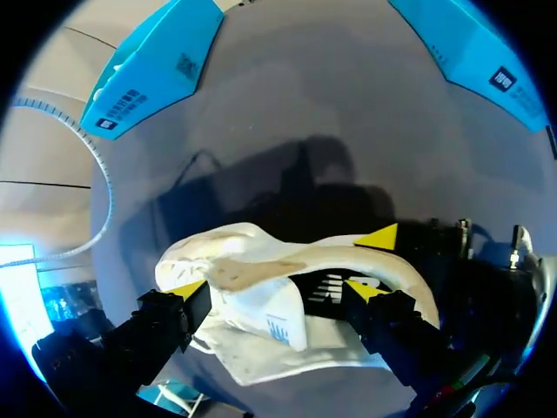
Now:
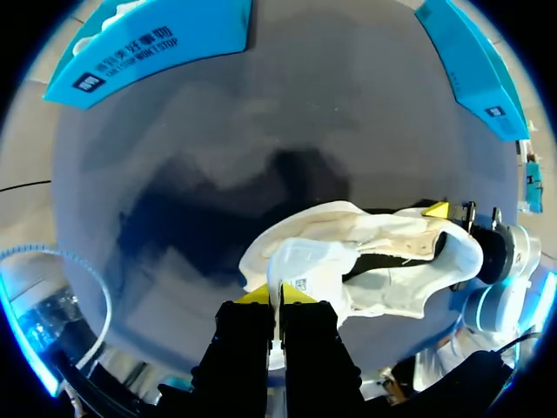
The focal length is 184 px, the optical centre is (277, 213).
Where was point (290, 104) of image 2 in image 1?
[214, 134]
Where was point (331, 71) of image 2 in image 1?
[254, 91]
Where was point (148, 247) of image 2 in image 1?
[134, 246]
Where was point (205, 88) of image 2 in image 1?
[169, 130]
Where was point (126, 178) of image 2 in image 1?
[127, 195]
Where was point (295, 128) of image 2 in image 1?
[214, 154]
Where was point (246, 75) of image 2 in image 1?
[191, 115]
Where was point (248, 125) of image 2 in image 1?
[186, 157]
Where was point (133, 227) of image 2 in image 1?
[128, 230]
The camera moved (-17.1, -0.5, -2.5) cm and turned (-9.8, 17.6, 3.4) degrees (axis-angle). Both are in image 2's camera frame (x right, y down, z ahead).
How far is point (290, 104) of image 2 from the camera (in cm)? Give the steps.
In image 1: (214, 134)
Lens distortion: too large to triangulate
Depth by eye ≈ 19.4 cm
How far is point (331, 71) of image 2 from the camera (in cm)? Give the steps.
In image 1: (254, 91)
Lens distortion: too large to triangulate
Depth by eye ≈ 18.4 cm
